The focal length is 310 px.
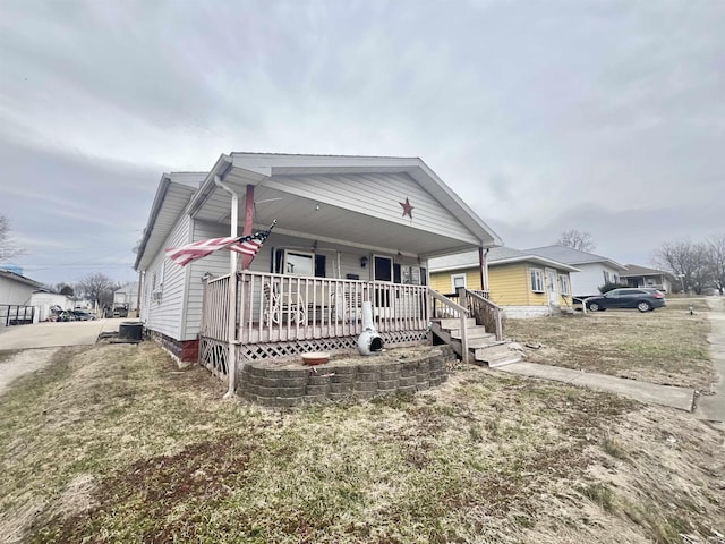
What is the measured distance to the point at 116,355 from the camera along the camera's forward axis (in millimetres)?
8102

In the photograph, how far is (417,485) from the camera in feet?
7.91

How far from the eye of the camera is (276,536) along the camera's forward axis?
6.20 ft

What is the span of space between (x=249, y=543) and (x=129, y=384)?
4.85m

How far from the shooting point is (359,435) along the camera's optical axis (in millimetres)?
3262

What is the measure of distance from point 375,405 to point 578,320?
1483 centimetres

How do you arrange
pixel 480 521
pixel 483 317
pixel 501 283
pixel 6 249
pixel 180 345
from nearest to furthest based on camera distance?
pixel 480 521 → pixel 180 345 → pixel 483 317 → pixel 501 283 → pixel 6 249

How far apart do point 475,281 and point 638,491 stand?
17029 mm

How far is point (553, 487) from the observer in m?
2.39

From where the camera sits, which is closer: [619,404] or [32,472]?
[32,472]

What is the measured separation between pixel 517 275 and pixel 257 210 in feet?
50.8

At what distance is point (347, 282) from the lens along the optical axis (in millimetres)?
6320

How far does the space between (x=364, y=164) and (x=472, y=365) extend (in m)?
4.90

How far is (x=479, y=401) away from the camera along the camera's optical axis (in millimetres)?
4297

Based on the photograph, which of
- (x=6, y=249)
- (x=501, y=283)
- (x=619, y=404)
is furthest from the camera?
(x=6, y=249)

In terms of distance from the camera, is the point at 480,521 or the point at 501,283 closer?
the point at 480,521

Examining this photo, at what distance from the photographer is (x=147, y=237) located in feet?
36.4

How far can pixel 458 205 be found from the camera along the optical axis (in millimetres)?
9398

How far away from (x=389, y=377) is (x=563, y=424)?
7.11 feet

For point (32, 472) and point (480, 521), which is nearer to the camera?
point (480, 521)

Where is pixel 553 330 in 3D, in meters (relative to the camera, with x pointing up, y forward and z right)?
(-2.23, 11.80, 7.29)

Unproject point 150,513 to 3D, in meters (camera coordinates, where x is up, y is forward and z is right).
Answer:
(-1.63, 2.08, -1.43)

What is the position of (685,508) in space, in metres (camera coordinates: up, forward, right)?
(-1.73, 2.26, 2.37)
